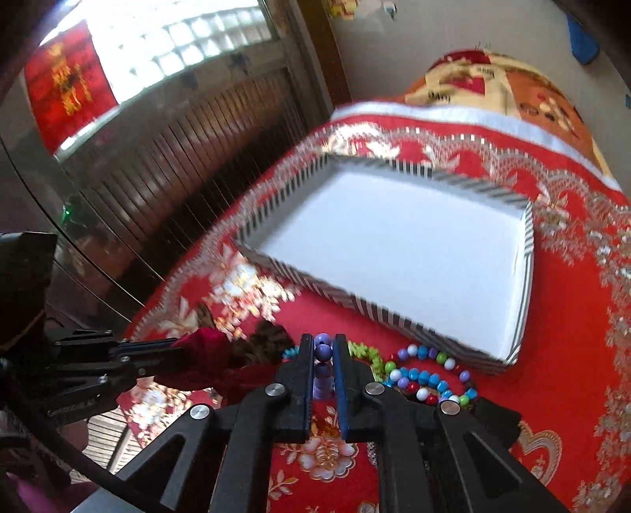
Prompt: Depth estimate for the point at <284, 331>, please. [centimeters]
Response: It's roughly 22.9 centimeters from the lens.

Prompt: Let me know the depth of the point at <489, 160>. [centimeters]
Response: It's roughly 29.6 centimeters from the lens.

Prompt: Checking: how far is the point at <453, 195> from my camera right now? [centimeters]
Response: The camera is 28.9 centimeters from the point at <453, 195>.

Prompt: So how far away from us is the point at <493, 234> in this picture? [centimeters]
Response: It's roughly 23.6 centimeters from the lens.

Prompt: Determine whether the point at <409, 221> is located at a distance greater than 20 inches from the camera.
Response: no

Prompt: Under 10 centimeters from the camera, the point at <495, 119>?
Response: no

